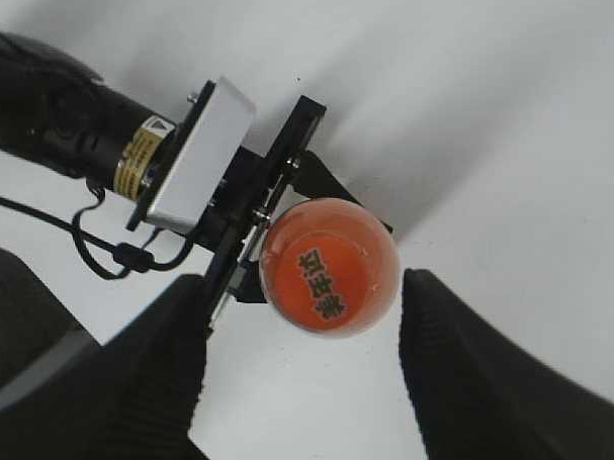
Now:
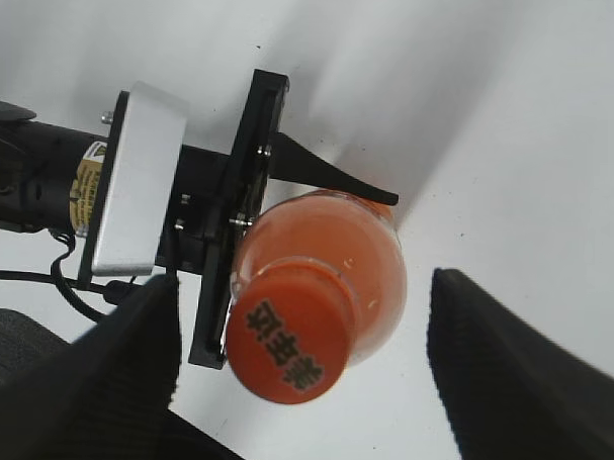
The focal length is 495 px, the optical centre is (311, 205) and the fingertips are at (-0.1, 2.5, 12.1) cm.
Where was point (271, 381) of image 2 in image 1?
[305, 308]
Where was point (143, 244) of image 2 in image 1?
[192, 206]
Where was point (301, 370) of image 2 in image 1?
[330, 304]
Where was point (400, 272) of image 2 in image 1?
[395, 272]
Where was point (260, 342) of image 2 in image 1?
[305, 277]
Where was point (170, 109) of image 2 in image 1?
[244, 106]
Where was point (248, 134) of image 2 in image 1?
[282, 146]
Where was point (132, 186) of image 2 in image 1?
[198, 155]
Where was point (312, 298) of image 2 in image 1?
[349, 253]
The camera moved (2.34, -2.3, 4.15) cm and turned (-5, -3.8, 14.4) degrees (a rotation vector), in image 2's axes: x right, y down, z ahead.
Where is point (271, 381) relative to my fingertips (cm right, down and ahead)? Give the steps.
Match in image 1: (305, 308)
Lens distortion: small
Without the rotation = (305, 308) rotated by (5, 3.8, -14.4) degrees = (358, 258)
Parallax in y = 258 − 381 = -123 px
Pixels from centre = 258 − 205 = 53 px
Depth = (focal length × move down − pixels from centre × move ahead) / parallax = (495 × (-2.3) − 53 × 4.15) / (-123) = (-1138.5 − 219.95) / (-123) = -1358.45 / (-123) = 11.0 cm
Right of the camera = (x − centre x) × depth / focal length = (271 − 311) × 11.0 / 495 = -0.9 cm
Down from the camera = (y − centre y) × depth / focal length = (381 − 205) × 11.0 / 495 = 3.9 cm
Offset = (right, down, depth) − fingertips = (-0.9, 3.9, 11.0) − (-0.1, 2.5, 12.1) = (-0.8, 1.4, -1.1) cm
Between the fingers? yes
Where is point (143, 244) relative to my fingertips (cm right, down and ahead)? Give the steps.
Match in image 1: (192, 206)
Lens distortion: small
Without the rotation = (192, 206) rotated by (5, 3.8, -14.4) degrees = (224, 189)
Parallax in x = 224 − 143 = 81 px
Pixels from centre = 224 − 311 = -87 px
Depth = (focal length × move right − pixels from centre × move ahead) / parallax = (495 × 2.34 − (-87) × 4.15) / 81 = (1158.3 − (-361.05)) / 81 = 1519.35 / 81 = 18.8 cm
Right of the camera = (x − centre x) × depth / focal length = (143 − 311) × 18.8 / 495 = -6.4 cm
Down from the camera = (y − centre y) × depth / focal length = (244 − 205) × 18.8 / 495 = 1.5 cm
Offset = (right, down, depth) − fingertips = (-6.4, 1.5, 18.8) − (-0.1, 2.5, 12.1) = (-6.3, -1.0, 6.7) cm
Between the fingers? no
